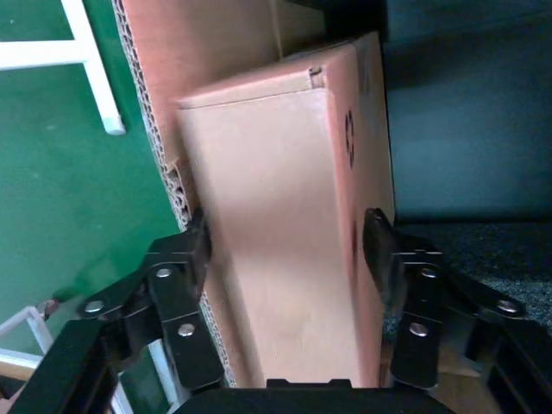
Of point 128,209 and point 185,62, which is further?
point 128,209

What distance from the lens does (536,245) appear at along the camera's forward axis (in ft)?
1.034

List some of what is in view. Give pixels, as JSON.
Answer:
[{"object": "small box", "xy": [279, 216]}]

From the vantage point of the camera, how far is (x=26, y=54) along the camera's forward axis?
3.570ft

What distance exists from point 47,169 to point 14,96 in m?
0.319

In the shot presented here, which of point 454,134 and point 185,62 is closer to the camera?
point 185,62

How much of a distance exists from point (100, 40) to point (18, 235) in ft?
3.803

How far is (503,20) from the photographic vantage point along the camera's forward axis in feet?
0.920

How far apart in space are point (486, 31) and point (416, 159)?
4.42 inches

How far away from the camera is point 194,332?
0.094 m

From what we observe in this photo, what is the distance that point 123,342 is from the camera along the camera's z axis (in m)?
0.105

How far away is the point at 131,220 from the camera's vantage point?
1594 mm

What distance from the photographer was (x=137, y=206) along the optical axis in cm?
155.0

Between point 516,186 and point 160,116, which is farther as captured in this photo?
point 516,186

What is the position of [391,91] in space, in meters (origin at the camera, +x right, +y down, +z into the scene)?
(0.099, -0.100, 0.330)

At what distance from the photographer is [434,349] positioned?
91 mm

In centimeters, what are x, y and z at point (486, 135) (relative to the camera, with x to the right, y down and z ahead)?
(17.7, -6.0, 32.2)

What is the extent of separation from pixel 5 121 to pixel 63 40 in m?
0.512
